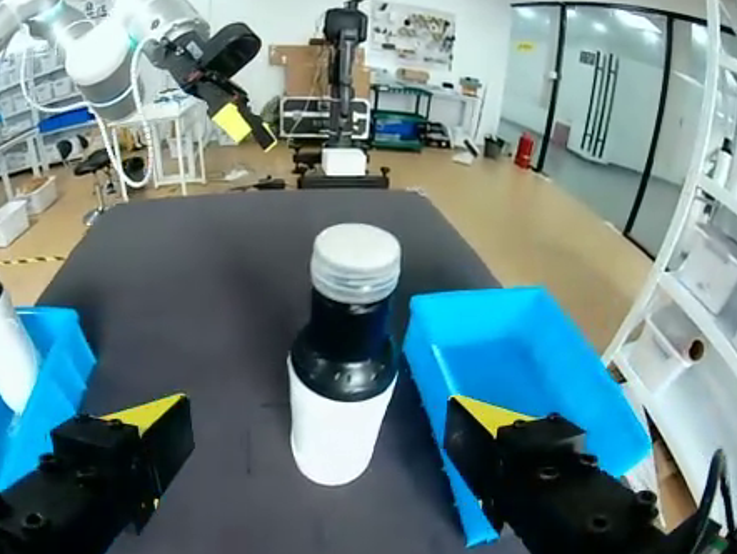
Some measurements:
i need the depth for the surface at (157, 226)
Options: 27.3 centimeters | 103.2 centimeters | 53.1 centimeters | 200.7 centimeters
53.1 centimeters

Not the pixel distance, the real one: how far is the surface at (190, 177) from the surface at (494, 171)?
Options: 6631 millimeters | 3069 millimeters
3069 millimeters

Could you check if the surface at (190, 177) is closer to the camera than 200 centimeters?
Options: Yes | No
No

